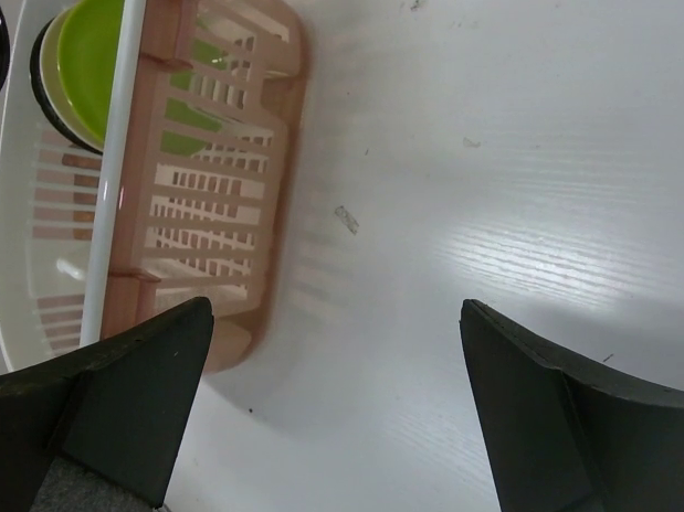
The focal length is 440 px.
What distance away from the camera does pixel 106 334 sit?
0.894 feet

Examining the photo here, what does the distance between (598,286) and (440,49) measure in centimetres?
18.9

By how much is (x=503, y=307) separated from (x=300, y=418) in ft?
0.68

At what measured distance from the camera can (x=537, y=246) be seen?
24.9 centimetres

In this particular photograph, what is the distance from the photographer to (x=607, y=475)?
6.3cm

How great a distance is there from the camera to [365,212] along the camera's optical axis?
33.8cm

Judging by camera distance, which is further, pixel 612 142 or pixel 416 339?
pixel 416 339

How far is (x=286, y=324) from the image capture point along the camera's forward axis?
393 mm

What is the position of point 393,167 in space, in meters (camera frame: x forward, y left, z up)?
(0.321, -0.039, 0.066)

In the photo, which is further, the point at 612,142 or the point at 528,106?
the point at 528,106

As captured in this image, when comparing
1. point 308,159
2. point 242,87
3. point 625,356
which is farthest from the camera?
point 308,159

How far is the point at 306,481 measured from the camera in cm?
36.7

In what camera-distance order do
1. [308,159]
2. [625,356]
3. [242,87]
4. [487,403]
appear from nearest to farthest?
[487,403], [625,356], [242,87], [308,159]

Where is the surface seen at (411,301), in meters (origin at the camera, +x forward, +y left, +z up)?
(0.305, -0.049, -0.032)

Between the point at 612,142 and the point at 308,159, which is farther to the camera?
the point at 308,159

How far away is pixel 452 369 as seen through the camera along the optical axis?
11.08 inches

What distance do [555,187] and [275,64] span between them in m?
0.24

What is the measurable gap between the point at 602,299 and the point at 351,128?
22.1cm

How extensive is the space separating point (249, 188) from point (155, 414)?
0.874 feet

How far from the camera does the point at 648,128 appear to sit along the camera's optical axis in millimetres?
215

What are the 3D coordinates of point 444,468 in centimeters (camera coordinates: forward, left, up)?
(28.2, -6.7, -13.9)

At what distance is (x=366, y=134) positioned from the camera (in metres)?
0.34

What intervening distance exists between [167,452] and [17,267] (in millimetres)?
469
